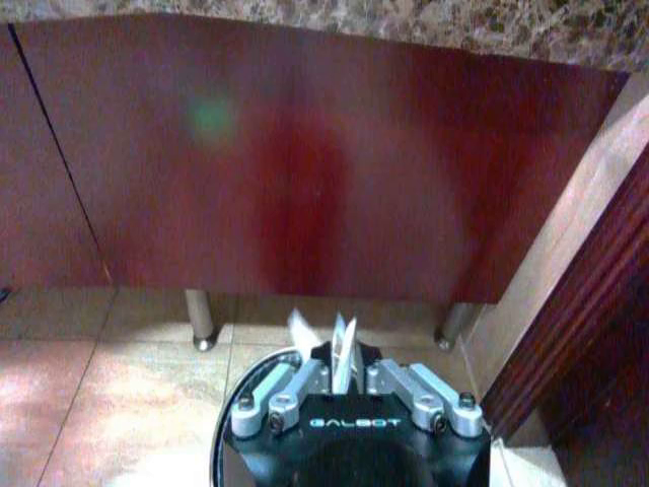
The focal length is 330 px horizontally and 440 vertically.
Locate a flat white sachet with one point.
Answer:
(342, 350)

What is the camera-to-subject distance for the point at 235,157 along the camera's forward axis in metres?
0.442

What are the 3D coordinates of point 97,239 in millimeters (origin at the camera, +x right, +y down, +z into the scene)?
(-348, -12, 498)

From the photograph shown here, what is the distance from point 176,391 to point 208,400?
0.065 m

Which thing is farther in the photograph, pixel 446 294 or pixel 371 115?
pixel 446 294

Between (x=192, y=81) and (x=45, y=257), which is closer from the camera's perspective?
(x=192, y=81)

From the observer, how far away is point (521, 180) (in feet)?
1.615

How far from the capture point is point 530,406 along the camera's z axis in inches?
23.21

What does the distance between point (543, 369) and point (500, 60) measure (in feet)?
1.275

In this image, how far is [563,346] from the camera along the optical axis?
511mm

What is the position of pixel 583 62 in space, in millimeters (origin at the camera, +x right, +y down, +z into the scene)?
(282, -155, 358)

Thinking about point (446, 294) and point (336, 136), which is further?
point (446, 294)

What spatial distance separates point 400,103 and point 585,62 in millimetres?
201

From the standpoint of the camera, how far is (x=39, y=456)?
1.842ft

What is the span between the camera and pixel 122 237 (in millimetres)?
499

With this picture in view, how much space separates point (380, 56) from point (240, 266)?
323 mm

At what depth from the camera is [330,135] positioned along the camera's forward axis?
434 mm

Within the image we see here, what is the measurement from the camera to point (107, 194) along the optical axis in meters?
0.458
